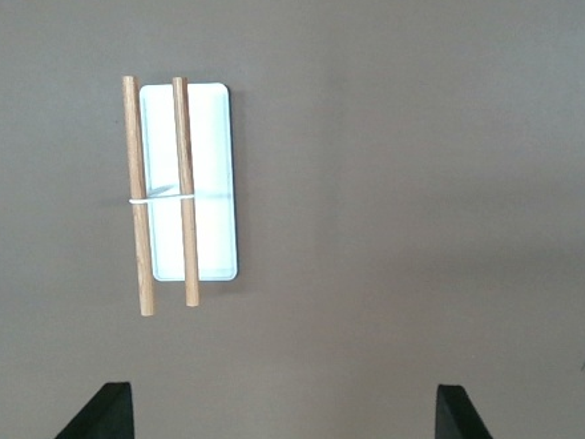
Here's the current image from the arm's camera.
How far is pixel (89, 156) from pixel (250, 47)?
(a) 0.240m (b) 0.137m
(a) 0.240m

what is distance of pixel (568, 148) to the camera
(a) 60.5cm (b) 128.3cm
(a) 60.5cm

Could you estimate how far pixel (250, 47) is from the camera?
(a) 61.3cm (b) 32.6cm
(a) 61.3cm

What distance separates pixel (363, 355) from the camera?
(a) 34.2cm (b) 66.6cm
(b) 66.6cm

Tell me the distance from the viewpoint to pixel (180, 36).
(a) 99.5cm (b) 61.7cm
(b) 61.7cm

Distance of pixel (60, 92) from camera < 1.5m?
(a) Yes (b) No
(a) Yes

